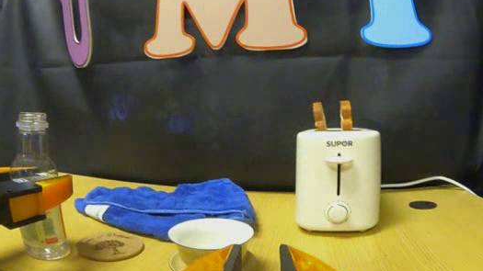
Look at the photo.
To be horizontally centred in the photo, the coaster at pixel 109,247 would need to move right.
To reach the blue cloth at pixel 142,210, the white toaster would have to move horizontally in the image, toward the left.
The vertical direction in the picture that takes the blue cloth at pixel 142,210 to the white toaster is up.
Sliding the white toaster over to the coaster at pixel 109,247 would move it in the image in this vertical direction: down.
